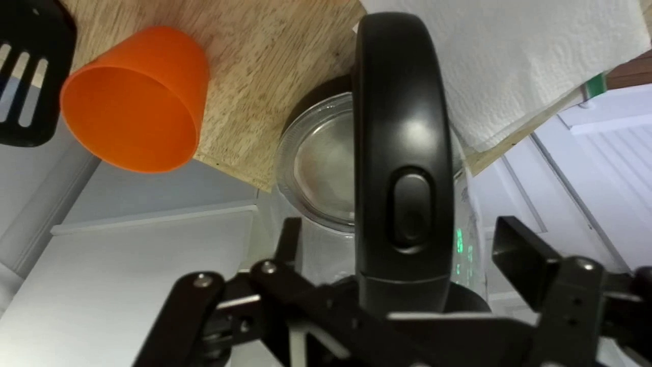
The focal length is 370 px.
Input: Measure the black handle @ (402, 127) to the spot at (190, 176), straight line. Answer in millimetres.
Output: 481mm.
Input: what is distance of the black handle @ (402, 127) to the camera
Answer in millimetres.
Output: 150mm.
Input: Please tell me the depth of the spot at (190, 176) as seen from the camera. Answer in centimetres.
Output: 56.8cm.
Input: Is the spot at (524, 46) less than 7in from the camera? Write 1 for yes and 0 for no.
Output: 0
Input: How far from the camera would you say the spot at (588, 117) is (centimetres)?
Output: 123.8cm.
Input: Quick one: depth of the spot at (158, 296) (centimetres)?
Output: 43.2cm.
